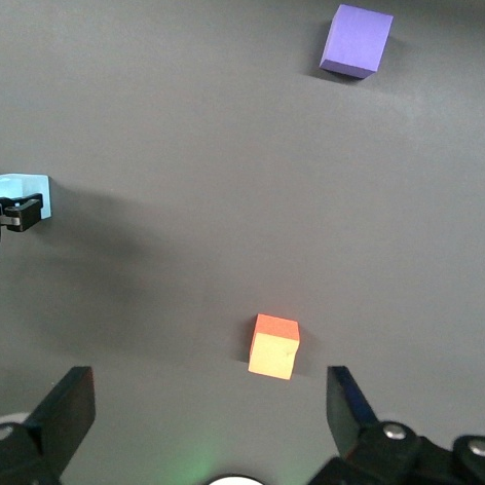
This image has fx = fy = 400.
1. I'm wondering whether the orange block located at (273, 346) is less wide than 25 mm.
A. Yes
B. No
B. No
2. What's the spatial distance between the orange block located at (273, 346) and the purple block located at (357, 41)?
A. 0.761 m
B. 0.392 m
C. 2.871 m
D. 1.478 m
B. 0.392 m
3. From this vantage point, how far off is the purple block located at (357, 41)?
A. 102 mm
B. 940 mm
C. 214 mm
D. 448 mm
D. 448 mm
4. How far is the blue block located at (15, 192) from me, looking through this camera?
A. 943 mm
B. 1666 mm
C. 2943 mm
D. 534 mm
D. 534 mm
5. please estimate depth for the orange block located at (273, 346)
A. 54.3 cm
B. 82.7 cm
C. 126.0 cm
A. 54.3 cm
